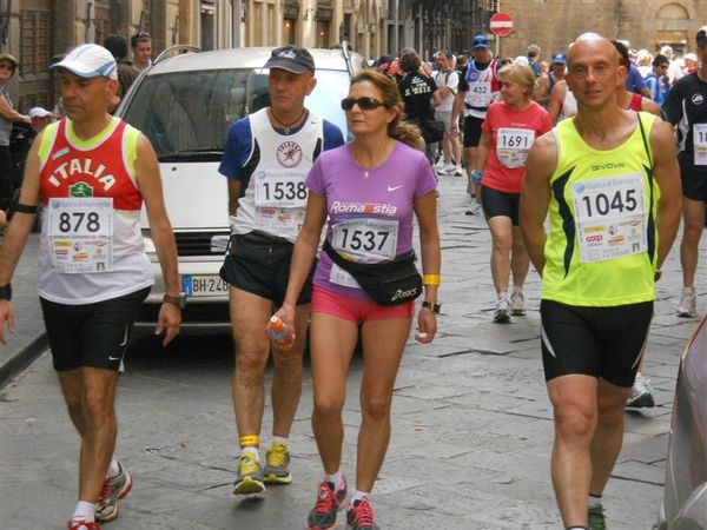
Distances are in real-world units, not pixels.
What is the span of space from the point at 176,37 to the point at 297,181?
42801 millimetres

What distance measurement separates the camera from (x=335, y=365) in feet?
38.1

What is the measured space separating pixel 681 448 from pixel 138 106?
12.7 meters

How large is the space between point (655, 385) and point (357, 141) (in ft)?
19.1

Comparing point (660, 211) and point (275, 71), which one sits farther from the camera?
point (275, 71)

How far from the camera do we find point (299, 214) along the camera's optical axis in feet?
43.7

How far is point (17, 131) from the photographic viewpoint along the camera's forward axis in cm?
3045

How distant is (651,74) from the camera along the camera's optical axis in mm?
56568

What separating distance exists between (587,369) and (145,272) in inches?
78.9

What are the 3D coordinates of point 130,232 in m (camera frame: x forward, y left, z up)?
(11.83, 0.78, 0.11)

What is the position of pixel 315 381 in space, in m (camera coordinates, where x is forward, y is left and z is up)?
(11.69, 0.13, -0.40)

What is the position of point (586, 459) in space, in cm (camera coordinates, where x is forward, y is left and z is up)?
(1035, -71, -60)

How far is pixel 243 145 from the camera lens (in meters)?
13.3

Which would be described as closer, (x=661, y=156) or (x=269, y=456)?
(x=661, y=156)

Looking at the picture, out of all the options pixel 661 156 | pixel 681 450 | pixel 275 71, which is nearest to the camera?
pixel 681 450

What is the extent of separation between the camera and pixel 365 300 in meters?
11.8

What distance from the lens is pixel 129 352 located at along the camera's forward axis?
1953 cm

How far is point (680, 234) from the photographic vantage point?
34203 millimetres

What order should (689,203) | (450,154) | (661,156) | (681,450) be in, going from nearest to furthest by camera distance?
(681,450), (661,156), (689,203), (450,154)

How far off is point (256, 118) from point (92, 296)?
1926mm

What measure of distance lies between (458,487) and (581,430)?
268cm

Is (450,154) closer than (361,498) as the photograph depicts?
No

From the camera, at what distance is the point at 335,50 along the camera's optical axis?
21.8 m
